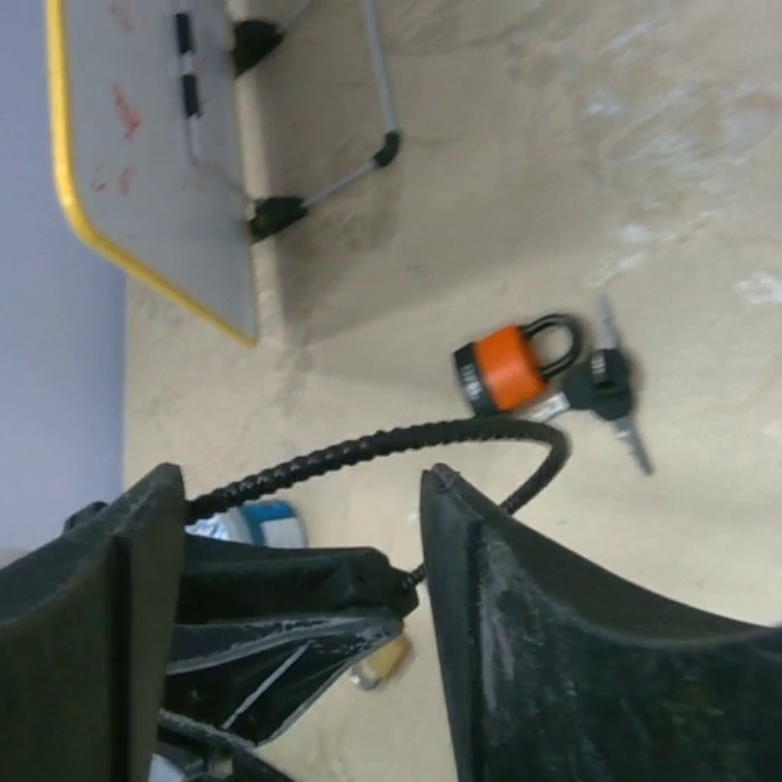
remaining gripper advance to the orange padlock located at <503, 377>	0.176 meters
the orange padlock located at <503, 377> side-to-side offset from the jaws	Right: 0.108 meters
